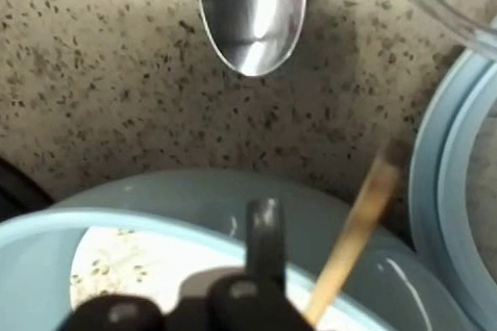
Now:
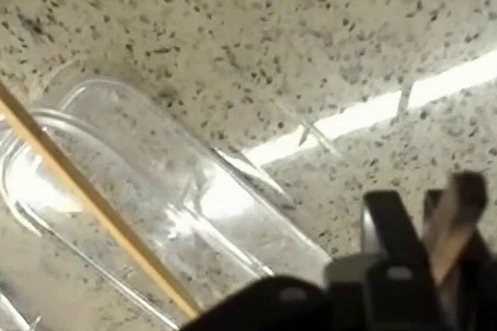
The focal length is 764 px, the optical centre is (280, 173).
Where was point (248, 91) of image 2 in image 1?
out of view
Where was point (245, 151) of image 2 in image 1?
out of view
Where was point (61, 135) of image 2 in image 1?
out of view
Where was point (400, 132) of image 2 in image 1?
out of view
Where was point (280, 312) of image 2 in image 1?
on the gripper
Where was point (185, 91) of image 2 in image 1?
out of view
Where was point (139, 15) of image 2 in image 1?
out of view
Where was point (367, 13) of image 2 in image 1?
out of view
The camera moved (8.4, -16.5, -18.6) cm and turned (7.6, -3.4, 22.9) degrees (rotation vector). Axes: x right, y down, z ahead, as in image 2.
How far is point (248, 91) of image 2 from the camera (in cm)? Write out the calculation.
Same point in image 1: out of view, so can't triangulate
Depth by eye ≈ 32.1 cm
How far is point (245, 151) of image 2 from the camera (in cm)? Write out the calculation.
Same point in image 1: out of view, so can't triangulate
Depth by eye ≈ 33.7 cm
